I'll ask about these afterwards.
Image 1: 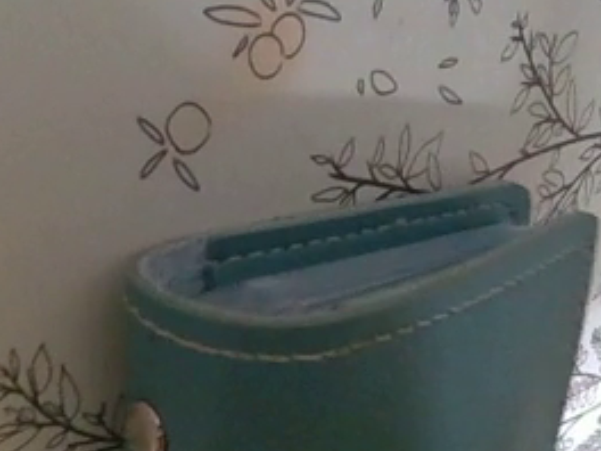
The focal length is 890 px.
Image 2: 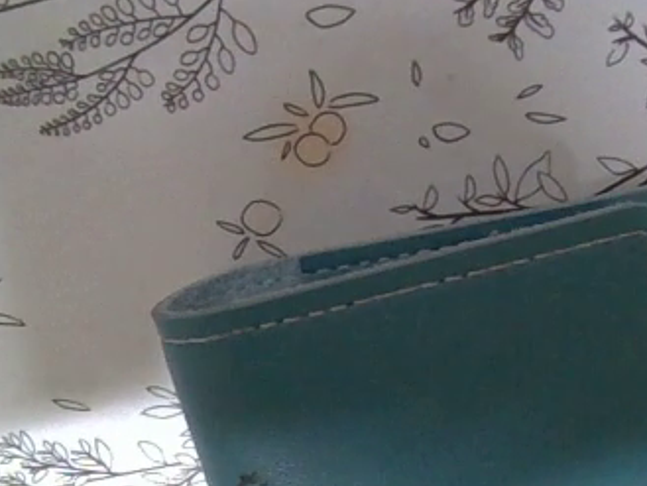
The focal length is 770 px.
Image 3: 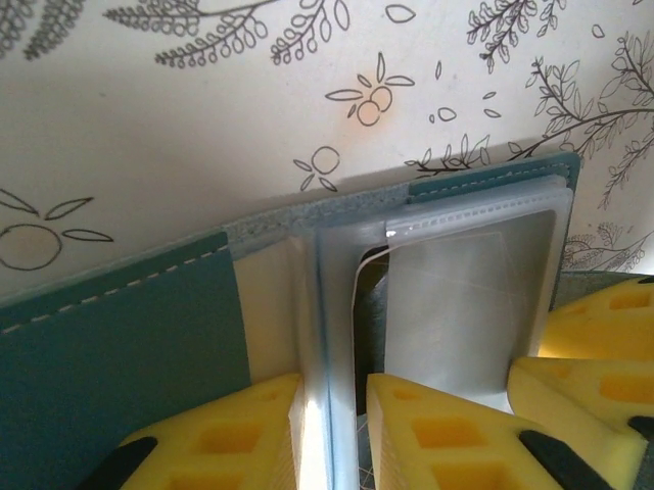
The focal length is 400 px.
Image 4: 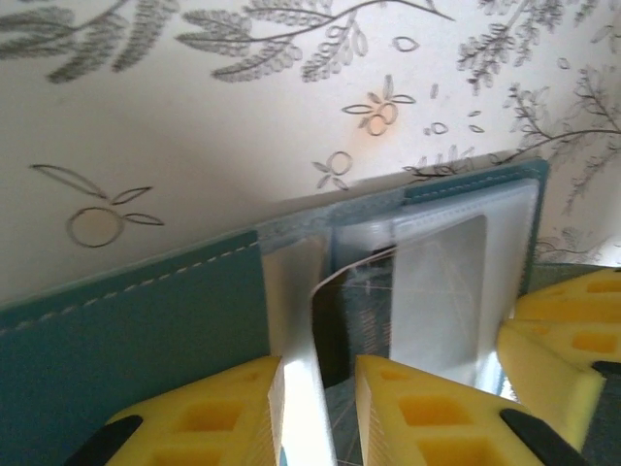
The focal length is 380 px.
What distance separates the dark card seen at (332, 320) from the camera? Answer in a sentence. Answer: The camera is 0.090 m from the dark card seen at (332, 320).
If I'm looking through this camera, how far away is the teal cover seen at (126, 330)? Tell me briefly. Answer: About 0.069 m from the camera.
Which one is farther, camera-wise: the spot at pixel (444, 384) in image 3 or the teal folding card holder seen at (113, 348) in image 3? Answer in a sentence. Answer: My answer is the spot at pixel (444, 384) in image 3.
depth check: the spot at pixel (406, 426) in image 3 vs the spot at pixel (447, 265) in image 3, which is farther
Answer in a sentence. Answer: The spot at pixel (447, 265) in image 3, it's more distant.
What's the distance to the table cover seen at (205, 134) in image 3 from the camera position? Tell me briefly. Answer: Looks like 0.067 m.
